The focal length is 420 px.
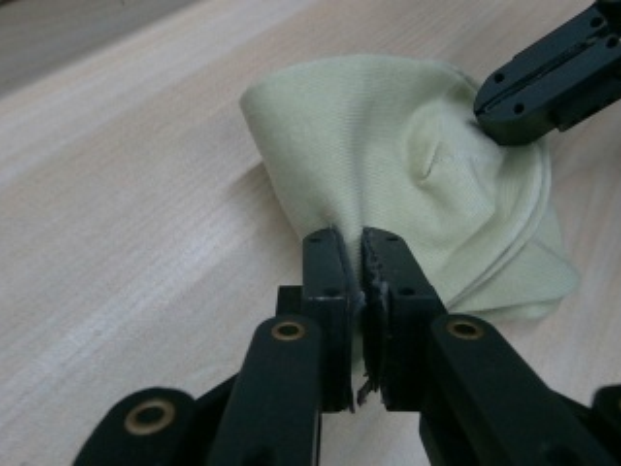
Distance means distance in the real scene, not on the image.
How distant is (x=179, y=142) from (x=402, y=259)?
0.282 ft

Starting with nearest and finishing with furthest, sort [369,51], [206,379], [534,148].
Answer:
[206,379] < [534,148] < [369,51]

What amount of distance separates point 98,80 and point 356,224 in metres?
0.100

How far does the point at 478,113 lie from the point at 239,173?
7.5 cm

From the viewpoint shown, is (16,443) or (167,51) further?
(167,51)

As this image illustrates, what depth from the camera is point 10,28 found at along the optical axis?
13.7 centimetres

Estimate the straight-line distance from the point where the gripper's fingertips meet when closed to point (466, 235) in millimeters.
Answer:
32

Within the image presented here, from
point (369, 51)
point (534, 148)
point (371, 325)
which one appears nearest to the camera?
point (371, 325)

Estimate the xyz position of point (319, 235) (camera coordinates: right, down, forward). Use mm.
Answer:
(2, 1, 93)

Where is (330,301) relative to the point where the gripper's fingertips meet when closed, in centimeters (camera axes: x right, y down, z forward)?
(-0.8, 0.4, -4.2)

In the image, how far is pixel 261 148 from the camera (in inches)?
3.90

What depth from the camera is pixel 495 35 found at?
19.4cm

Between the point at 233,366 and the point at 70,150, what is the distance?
79mm

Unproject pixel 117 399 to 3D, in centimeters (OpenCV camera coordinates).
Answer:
(-4.7, 4.0, 10.2)

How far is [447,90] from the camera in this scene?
128 mm

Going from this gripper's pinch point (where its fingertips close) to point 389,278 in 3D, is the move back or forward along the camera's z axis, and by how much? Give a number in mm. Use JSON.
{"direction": "back", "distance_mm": 38}

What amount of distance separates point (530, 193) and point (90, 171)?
5.08 inches

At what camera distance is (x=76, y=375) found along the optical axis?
102mm

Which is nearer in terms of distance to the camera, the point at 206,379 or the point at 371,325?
the point at 371,325

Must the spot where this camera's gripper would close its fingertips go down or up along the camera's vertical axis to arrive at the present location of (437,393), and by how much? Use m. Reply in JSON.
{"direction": "down", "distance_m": 0.018}

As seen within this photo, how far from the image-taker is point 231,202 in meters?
0.129

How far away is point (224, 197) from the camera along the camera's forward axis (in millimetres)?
130

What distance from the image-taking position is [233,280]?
0.120m

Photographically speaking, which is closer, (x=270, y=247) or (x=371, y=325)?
(x=371, y=325)

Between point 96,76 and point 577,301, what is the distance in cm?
17.8

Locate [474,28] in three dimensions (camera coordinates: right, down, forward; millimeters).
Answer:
(76, -95, 192)

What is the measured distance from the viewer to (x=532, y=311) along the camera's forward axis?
119 mm
